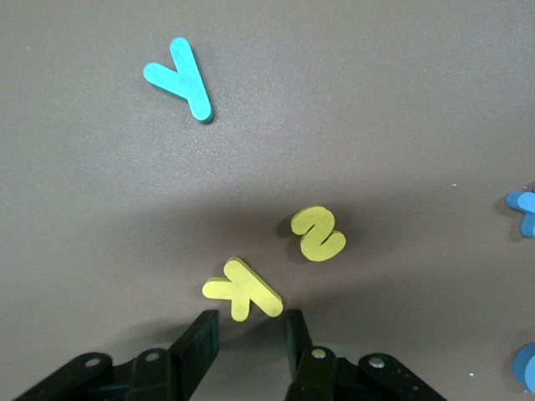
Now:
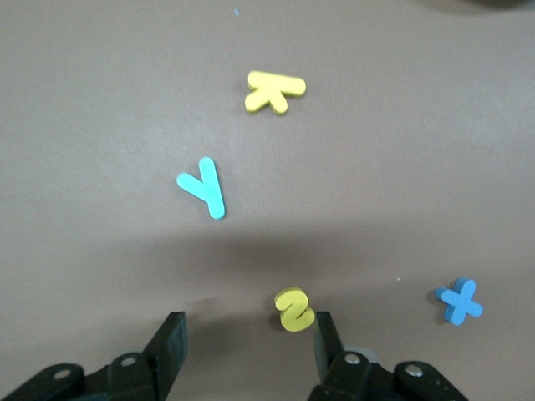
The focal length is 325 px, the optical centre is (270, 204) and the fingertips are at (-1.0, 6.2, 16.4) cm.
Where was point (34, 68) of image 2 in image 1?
out of view
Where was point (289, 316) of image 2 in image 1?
[311, 241]
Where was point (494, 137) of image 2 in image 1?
out of view
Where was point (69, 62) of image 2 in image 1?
out of view
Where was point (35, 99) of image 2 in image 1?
out of view
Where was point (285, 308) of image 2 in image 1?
[305, 232]
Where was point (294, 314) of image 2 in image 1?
[318, 238]
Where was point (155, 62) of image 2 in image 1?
out of view
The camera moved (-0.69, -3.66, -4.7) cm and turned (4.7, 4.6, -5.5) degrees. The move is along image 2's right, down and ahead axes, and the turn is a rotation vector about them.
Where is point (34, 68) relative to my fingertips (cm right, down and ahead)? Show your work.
Match in image 1: out of view, so can't triangulate
Depth by eye ≈ 17.6 cm
Right of the camera = (x - centre x) · depth / focal length = (34 - 270) · 17.6 / 325 = -12.8 cm
Down from the camera = (y - centre y) · depth / focal length = (68 - 204) · 17.6 / 325 = -7.4 cm
Offset = (right, down, depth) - fingertips = (-12.8, -7.4, 17.6) - (-1.0, 6.2, 16.4) = (-11.8, -13.6, 1.2) cm
Would closing now pinch that exact spot? no
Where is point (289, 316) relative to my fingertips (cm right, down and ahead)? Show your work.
Match in image 1: (311, 241)
Lens distortion: small
With the camera's turn undone = (311, 241) rotated by (-4.7, -4.6, 5.5) degrees = (280, 271)
Shift in y = 271 - 316 = -45 px
Pixels from centre = 271 - 204 = 67 px
Depth = (focal length · move down - pixels from centre · move ahead) / shift = (325 · (-3.66) - 67 · (-4.7)) / (-45) = (-1189.5 - (-314.9)) / (-45) = -874.6 / (-45) = 19.4 cm
Right of the camera = (x - centre x) · depth / focal length = (289 - 270) · 19.4 / 325 = 1.1 cm
Down from the camera = (y - centre y) · depth / focal length = (316 - 204) · 19.4 / 325 = 6.7 cm
Offset = (right, down, depth) - fingertips = (1.1, 6.7, 19.4) - (-1.0, 6.2, 16.4) = (2.1, 0.5, 3.0) cm
Would closing now pinch that exact spot? no
